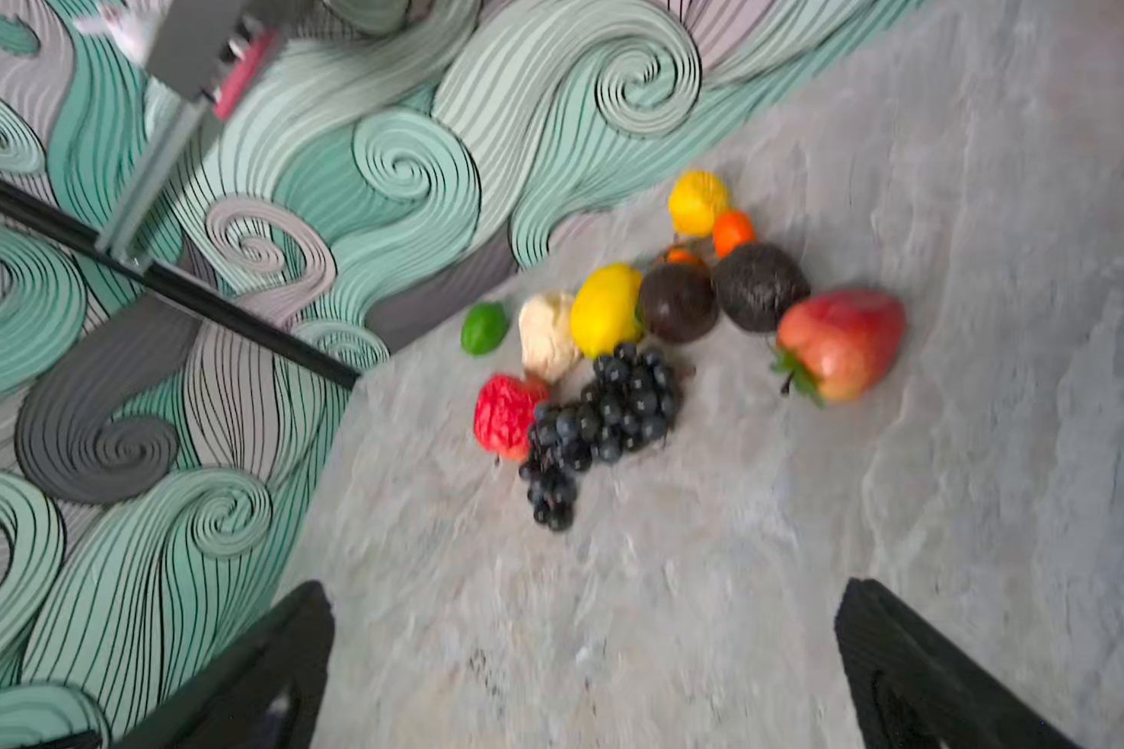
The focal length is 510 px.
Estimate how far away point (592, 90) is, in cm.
54.7
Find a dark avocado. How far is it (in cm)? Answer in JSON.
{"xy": [758, 276], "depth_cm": 33.7}
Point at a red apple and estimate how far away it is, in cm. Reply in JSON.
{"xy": [839, 333], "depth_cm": 28.2}
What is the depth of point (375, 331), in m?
0.868
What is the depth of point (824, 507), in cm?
28.5
